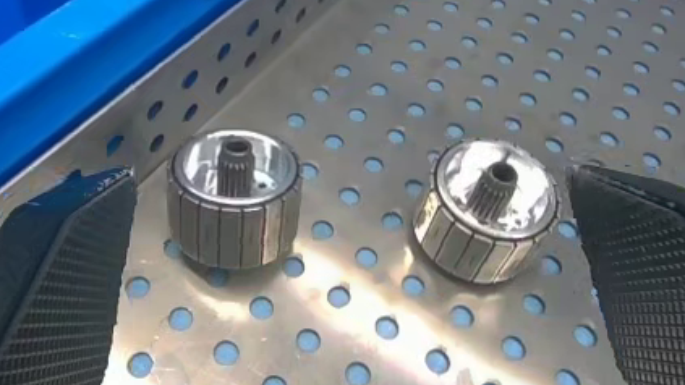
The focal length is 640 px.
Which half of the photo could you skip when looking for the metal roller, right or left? right
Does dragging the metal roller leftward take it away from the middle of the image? yes
